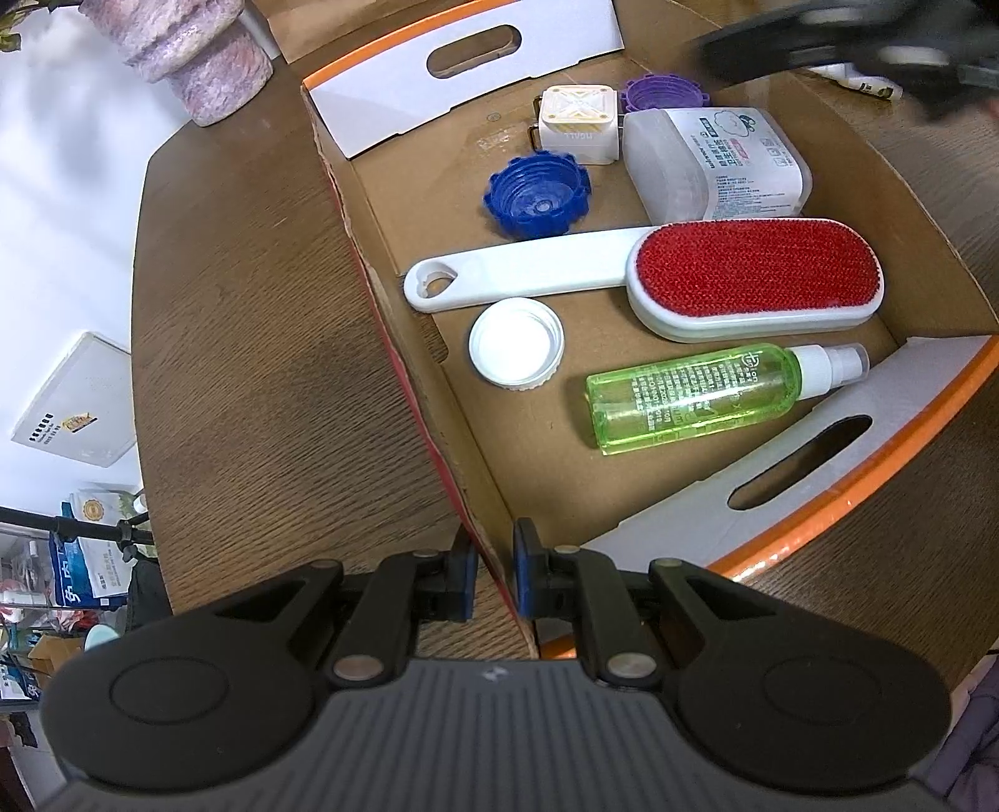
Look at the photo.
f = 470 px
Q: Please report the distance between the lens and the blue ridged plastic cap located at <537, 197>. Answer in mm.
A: approx. 219 mm
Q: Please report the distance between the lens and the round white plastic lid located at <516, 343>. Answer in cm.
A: approx. 20.2 cm
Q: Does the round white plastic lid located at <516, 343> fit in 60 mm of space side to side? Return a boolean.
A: true
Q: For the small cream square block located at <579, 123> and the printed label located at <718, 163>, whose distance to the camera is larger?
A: the small cream square block
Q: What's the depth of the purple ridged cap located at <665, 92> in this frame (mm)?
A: approx. 220 mm
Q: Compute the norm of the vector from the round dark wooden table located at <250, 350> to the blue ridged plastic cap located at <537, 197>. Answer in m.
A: approx. 0.192 m
